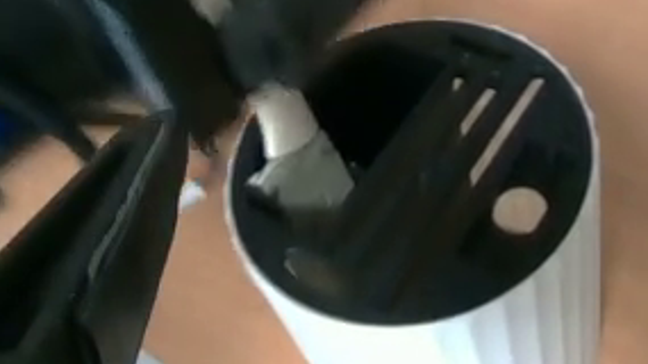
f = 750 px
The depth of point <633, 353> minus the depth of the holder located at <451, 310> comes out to 16 cm.
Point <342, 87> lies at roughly 33 cm from the camera.
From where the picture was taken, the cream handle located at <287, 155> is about 30 cm away.
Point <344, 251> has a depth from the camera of 27 cm.
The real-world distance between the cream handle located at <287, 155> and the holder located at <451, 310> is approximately 9 cm.
